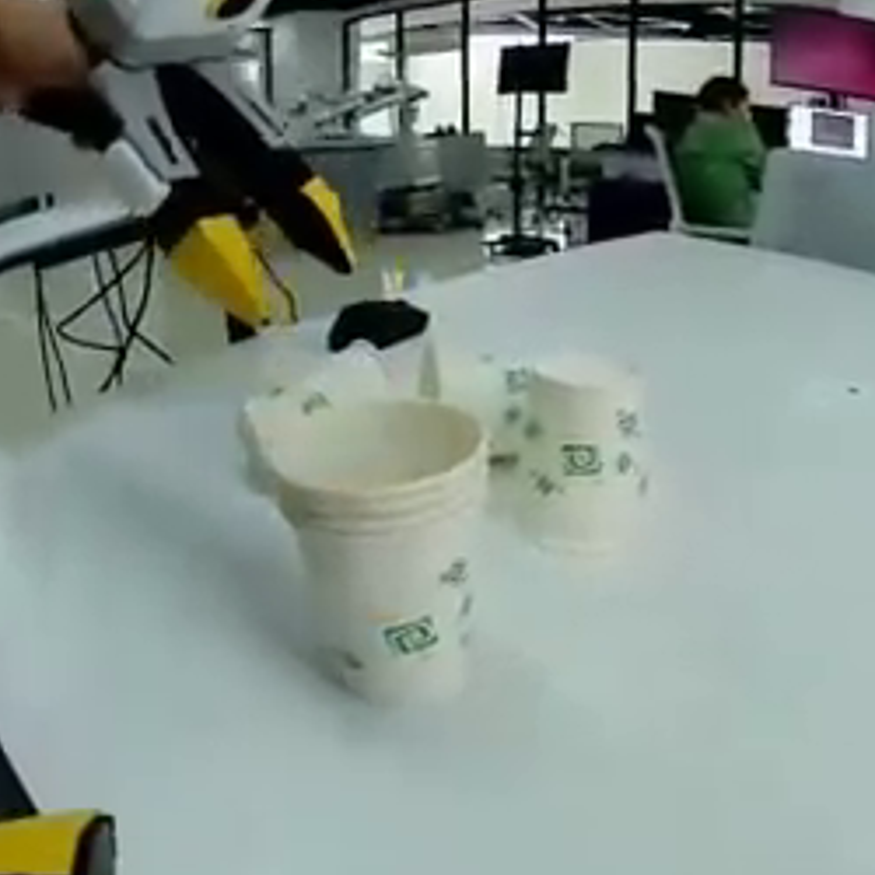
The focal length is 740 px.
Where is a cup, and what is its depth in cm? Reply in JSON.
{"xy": [418, 512], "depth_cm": 22.8}
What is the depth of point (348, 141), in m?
4.57
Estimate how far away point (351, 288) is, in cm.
380.9
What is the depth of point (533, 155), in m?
4.66
